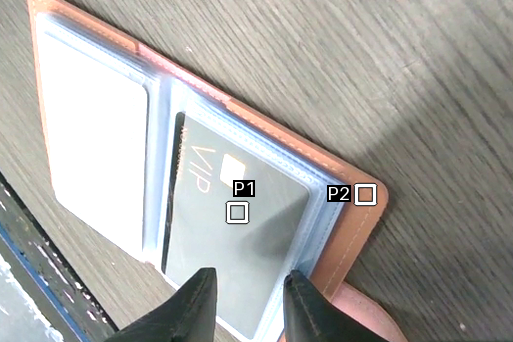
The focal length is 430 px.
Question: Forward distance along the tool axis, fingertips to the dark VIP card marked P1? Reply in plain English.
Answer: The remaining forward travel before the fingers are even with the dark VIP card marked P1 is 1.6 centimetres.

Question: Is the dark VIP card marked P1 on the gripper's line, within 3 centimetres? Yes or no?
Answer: Yes

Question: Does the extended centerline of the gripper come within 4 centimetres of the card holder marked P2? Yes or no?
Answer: No

